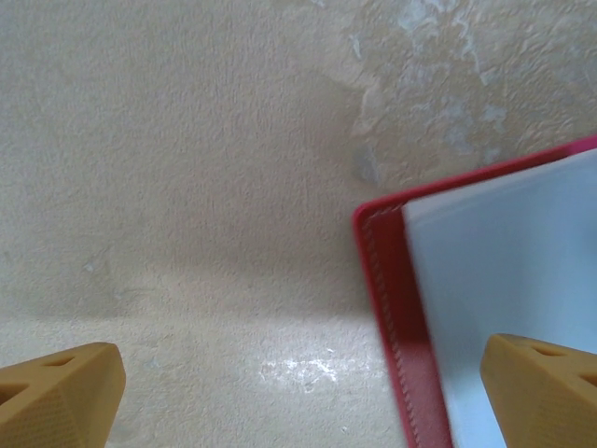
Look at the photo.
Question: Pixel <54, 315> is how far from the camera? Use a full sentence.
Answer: The distance between the camera and pixel <54, 315> comes out to 0.112 meters.

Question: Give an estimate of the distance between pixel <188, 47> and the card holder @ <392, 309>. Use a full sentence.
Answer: In the real scene, pixel <188, 47> and the card holder @ <392, 309> are separated by 0.091 meters, point to point.

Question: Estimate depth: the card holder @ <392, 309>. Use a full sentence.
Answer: Looking through the camera, the card holder @ <392, 309> is about 0.105 meters away.

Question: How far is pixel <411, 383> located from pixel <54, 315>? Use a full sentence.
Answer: The real-world distance between pixel <411, 383> and pixel <54, 315> is approximately 0.112 meters.

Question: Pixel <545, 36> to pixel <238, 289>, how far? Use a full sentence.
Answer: Measured in 3D, the distance from pixel <545, 36> to pixel <238, 289> is 0.104 meters.

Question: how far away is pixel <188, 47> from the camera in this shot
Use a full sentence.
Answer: Relative to the camera, pixel <188, 47> sits at a depth of 0.094 meters.

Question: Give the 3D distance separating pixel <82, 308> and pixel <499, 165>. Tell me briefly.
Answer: The distance from pixel <82, 308> to pixel <499, 165> is 0.128 meters.

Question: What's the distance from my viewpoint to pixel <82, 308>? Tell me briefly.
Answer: The depth of pixel <82, 308> is 0.111 meters.

